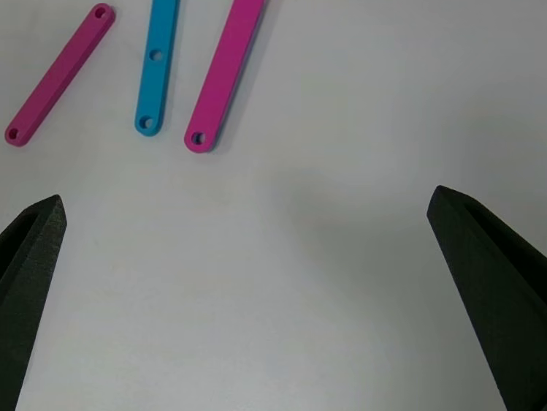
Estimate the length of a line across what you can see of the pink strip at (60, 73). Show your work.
Physical span ~ 12.8 cm
Edge pixels: (11, 143), (109, 6)
Span in pixels = sqrt((109 - 11)**2 + (143 - 6)**2) = 168 px
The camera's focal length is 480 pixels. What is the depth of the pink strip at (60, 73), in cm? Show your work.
Depth = focal length * physical span / span in pixels = 480 * 12.8 / 168 = 36.6 cm
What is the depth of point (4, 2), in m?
0.396
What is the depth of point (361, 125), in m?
0.295
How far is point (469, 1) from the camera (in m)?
0.289
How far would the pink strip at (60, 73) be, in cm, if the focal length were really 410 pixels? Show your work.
Depth = focal length * physical span / span in pixels = 410 * 12.8 / 168 = 31.2 cm
